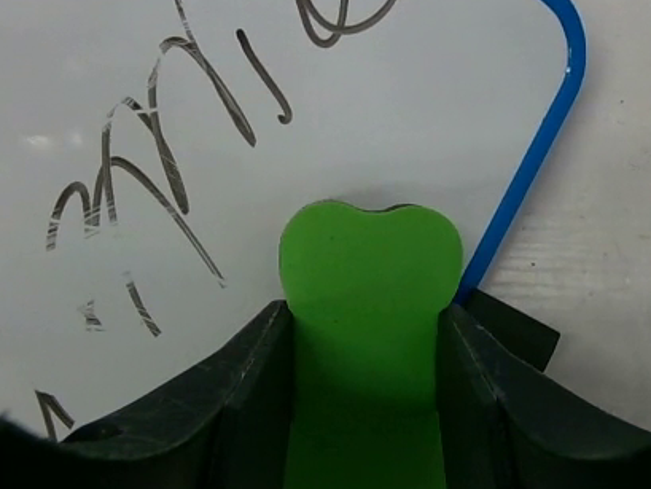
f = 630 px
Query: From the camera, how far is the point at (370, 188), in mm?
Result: 156 millimeters.
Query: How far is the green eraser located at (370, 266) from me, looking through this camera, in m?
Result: 0.136 meters.
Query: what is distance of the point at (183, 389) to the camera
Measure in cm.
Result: 9.5 centimeters.
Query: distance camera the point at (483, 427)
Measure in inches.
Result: 3.2 inches.
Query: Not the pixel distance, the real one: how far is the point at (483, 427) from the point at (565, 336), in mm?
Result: 109 millimeters.
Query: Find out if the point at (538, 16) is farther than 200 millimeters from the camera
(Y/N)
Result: N.
